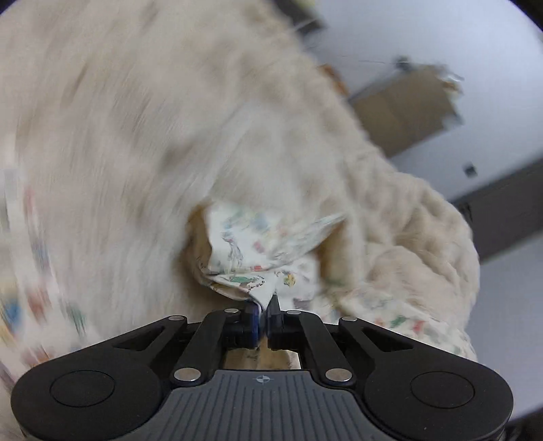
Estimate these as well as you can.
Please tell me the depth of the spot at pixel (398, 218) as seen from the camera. 1.7 feet
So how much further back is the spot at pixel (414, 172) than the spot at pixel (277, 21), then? 3.3 feet
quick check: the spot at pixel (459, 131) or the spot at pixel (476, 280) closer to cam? the spot at pixel (476, 280)
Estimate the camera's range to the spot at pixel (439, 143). 4.7 feet
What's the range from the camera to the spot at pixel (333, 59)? 4.4 feet
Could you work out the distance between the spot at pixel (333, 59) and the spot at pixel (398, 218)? 4.6 feet
